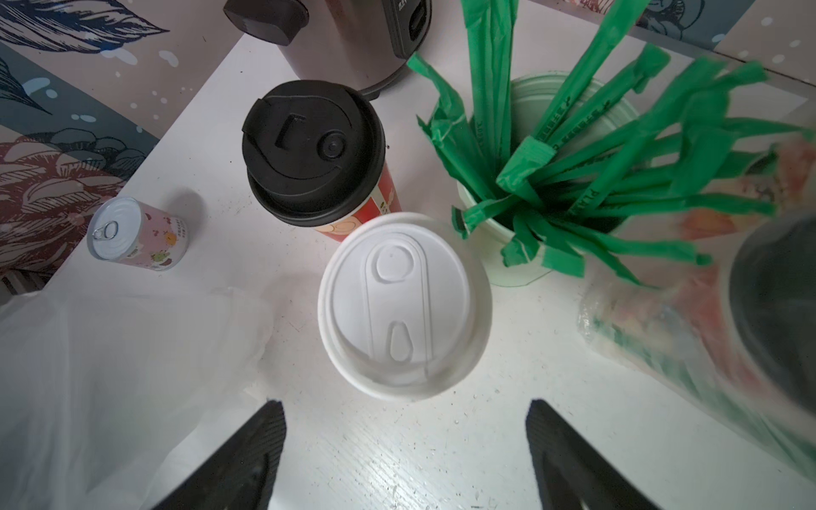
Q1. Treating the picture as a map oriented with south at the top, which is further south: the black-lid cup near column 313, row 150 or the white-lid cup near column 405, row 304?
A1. the black-lid cup

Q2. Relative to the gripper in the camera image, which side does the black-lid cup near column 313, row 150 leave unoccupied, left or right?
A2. right

